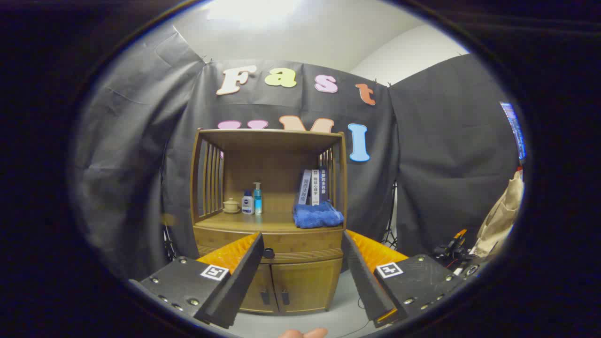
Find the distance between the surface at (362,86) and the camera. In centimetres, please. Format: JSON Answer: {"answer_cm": 115}
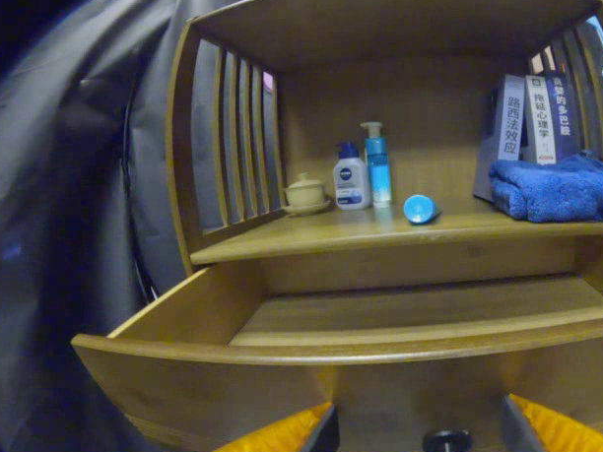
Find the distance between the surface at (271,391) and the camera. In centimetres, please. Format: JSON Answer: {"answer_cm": 14}
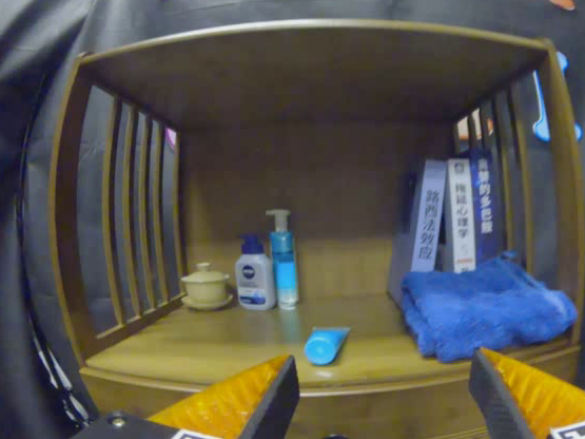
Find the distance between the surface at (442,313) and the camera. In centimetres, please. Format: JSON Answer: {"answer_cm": 30}
